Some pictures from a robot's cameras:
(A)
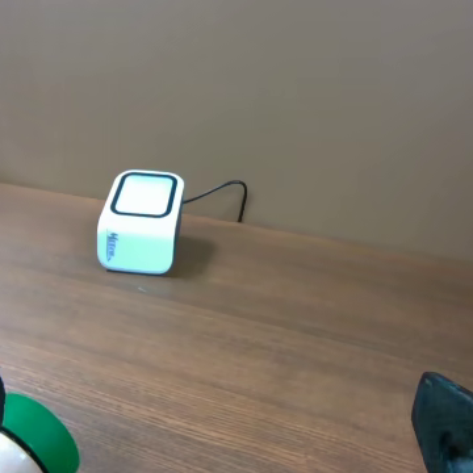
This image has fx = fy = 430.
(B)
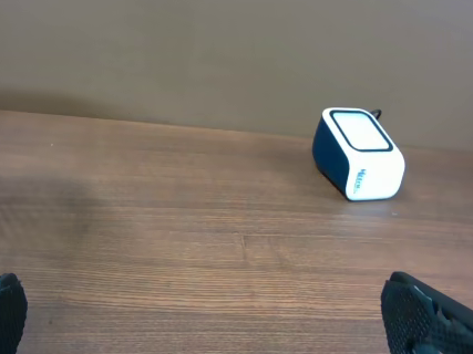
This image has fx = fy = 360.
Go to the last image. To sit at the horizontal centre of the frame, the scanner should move left.
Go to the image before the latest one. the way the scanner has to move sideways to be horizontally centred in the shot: right.
